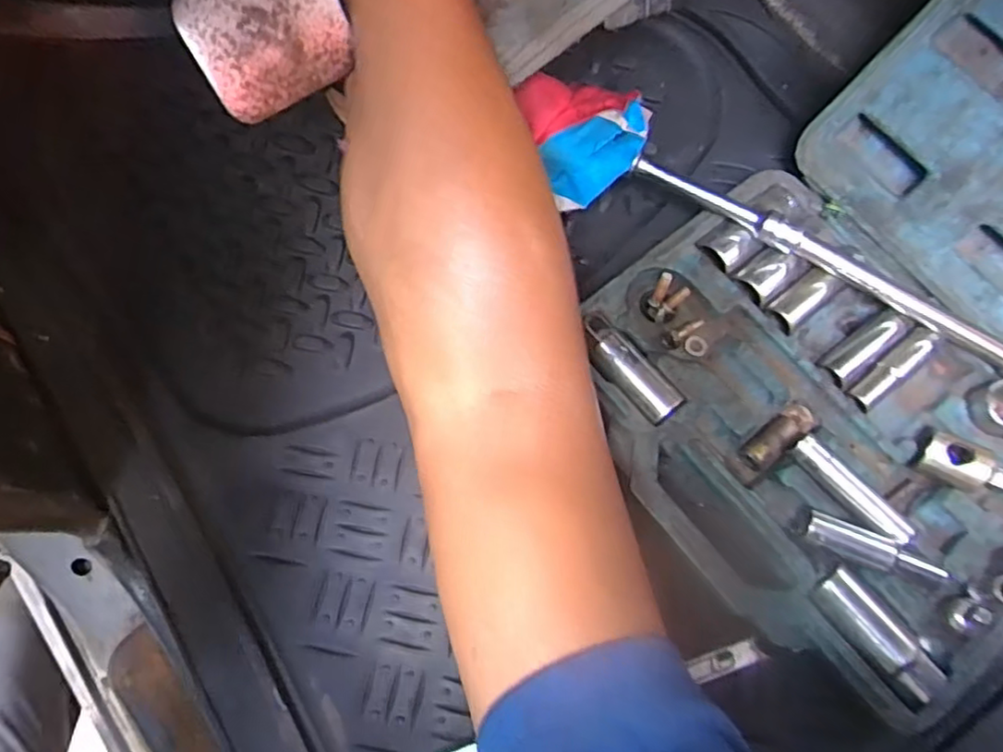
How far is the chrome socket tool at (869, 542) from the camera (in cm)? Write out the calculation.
Opposite edges: (806, 526), (951, 579)
Physical size across the view ≈ 7.1 cm
Size in the image = √((951 - 806)² + (579 - 526)²) = 154 px
Focal length ≈ 650 px
Depth = focal length × physical size / size in the image = 650 × 7.1 / 154 = 30.0 cm
